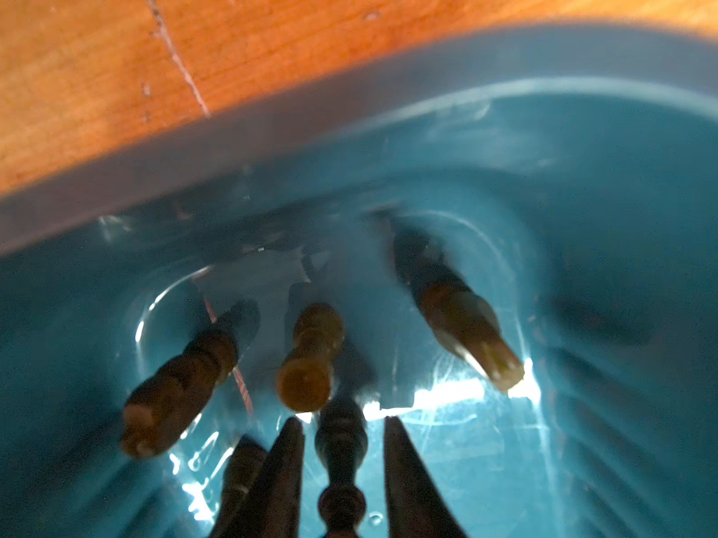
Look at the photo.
Prompt: How far away does point (451, 446) sit from the point where this was shot? Measure in cm.
Response: 10.8

Prompt: Distance from camera to point (199, 45): does it exceed 20 centimetres?
Response: nope

Prompt: When you look at this picture and think about how far things are from the camera, which would you say is nearer, point (556, 486) or point (19, 209)?
Response: point (19, 209)

Prompt: What's the straight distance from point (451, 446) over to point (19, 209)? Measure in cm.
Response: 16.4

Prompt: How far away from the viewer does point (63, 435) sit? Measure in cm.
Response: 7.8

